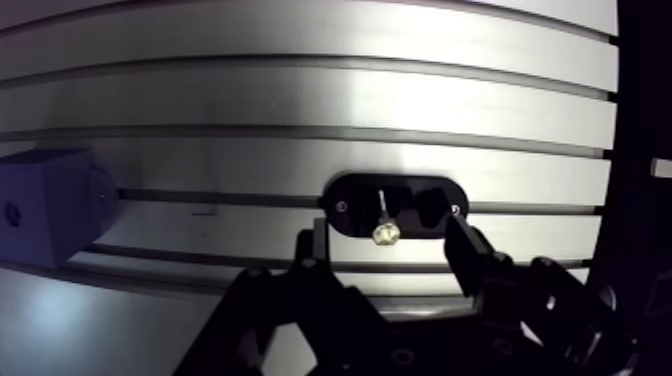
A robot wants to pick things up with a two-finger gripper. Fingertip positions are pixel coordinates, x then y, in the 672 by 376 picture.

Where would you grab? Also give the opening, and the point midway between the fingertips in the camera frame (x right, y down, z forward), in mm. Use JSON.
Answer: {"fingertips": [[422, 250], [425, 169]], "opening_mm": 61, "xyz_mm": [72, 14, 265]}

